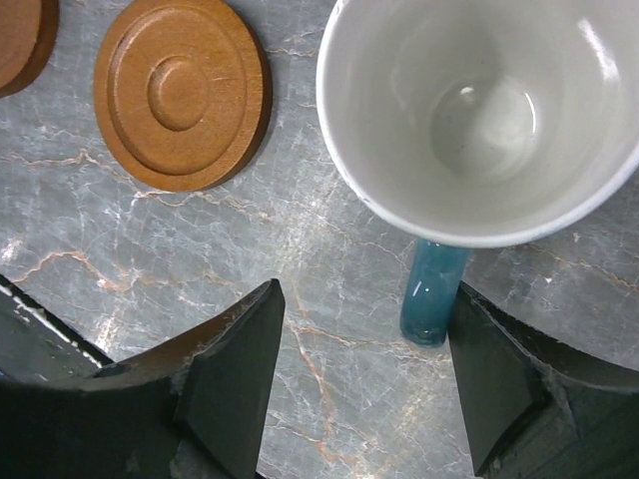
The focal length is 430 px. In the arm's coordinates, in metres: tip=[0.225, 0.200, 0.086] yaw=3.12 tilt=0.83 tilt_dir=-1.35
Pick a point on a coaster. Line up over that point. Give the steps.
Coaster: pixel (181, 70)
Going straight down, the gripper lands at: (403, 260)
Error right in the picture: about -0.123 m
Error up in the picture: about 0.103 m
Picture right, in the arm's axes = (cos(yaw), sin(yaw)) = (cos(3.12), sin(3.12)) = (-1.000, 0.022)
Picture up, in the arm's axes = (-sin(yaw), cos(yaw)) = (-0.022, -1.000)
Move = error right * picture right + error up * picture up = -0.123 * (-1.000, 0.022) + 0.103 * (-0.022, -1.000) = (0.121, -0.106) m
New position = tip + move = (0.225, 0.200) + (0.121, -0.106) = (0.346, 0.094) m
Length of the move = sqrt(0.121^2 + (-0.106)^2) = 0.161 m
Lined up before moving (within 0.02 m)? 0.161 >= 0.02, so no
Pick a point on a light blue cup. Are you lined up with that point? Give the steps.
Light blue cup: pixel (495, 99)
Going straight down, the gripper lands at: (403, 260)
Error right in the picture: about 0.044 m
Error up in the picture: about 0.076 m
Picture right, in the arm's axes = (cos(yaw), sin(yaw)) = (cos(3.12), sin(3.12)) = (-1.000, 0.022)
Picture up, in the arm's axes = (-sin(yaw), cos(yaw)) = (-0.022, -1.000)
Move = error right * picture right + error up * picture up = 0.044 * (-1.000, 0.022) + 0.076 * (-0.022, -1.000) = (-0.046, -0.075) m
New position = tip + move = (0.225, 0.200) + (-0.046, -0.075) = (0.179, 0.125) m
Length of the move = sqrt((-0.046)^2 + (-0.075)^2) = 0.088 m
Lined up (within 0.02 m)? 0.088 >= 0.02, so no
